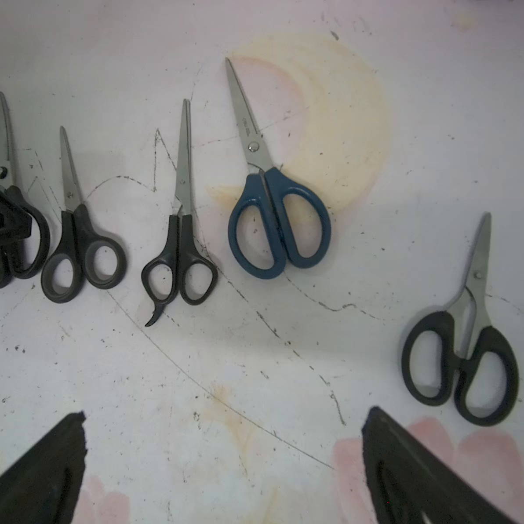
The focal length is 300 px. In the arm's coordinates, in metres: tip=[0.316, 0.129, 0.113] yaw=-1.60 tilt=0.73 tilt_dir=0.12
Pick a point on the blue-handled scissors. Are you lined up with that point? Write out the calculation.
Blue-handled scissors: at (270, 185)
Where the gripper would land if it went straight down: (242, 386)
Gap right in the picture: about 0.021 m
Gap up in the picture: about 0.124 m
Picture right, in the arm's axes = (cos(yaw), sin(yaw)) = (cos(-1.60), sin(-1.60)) = (-0.029, -1.000)
Picture up, in the arm's axes = (-sin(yaw), cos(yaw)) = (1.000, -0.029)
Move = gap right * picture right + gap up * picture up = 0.021 * (-0.029, -1.000) + 0.124 * (1.000, -0.029) = (0.123, -0.025) m
New position = tip + move = (0.316, 0.129) + (0.123, -0.025) = (0.439, 0.104) m
Length of the move = sqrt(0.123^2 + (-0.025)^2) = 0.126 m
Lined up (within 0.02 m)? 0.126 >= 0.02, so no
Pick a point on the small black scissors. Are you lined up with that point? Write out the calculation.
Small black scissors: at (79, 244)
Where the gripper would land if it went straight down: (242, 386)
Gap right in the picture: about -0.121 m
Gap up in the picture: about 0.091 m
Picture right, in the arm's axes = (cos(yaw), sin(yaw)) = (cos(-1.60), sin(-1.60)) = (-0.029, -1.000)
Picture up, in the arm's axes = (-sin(yaw), cos(yaw)) = (1.000, -0.029)
Move = gap right * picture right + gap up * picture up = -0.121 * (-0.029, -1.000) + 0.091 * (1.000, -0.029) = (0.095, 0.118) m
New position = tip + move = (0.316, 0.129) + (0.095, 0.118) = (0.411, 0.247) m
Length of the move = sqrt(0.095^2 + 0.118^2) = 0.151 m
Lined up (within 0.02 m)? 0.151 >= 0.02, so no
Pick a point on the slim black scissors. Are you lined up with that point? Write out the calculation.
Slim black scissors: at (179, 257)
Where the gripper would land if it went straight down: (242, 386)
Gap right in the picture: about -0.043 m
Gap up in the picture: about 0.080 m
Picture right, in the arm's axes = (cos(yaw), sin(yaw)) = (cos(-1.60), sin(-1.60)) = (-0.029, -1.000)
Picture up, in the arm's axes = (-sin(yaw), cos(yaw)) = (1.000, -0.029)
Move = gap right * picture right + gap up * picture up = -0.043 * (-0.029, -1.000) + 0.080 * (1.000, -0.029) = (0.081, 0.041) m
New position = tip + move = (0.316, 0.129) + (0.081, 0.041) = (0.397, 0.170) m
Length of the move = sqrt(0.081^2 + 0.041^2) = 0.091 m
Lined up (within 0.02 m)? 0.091 >= 0.02, so no
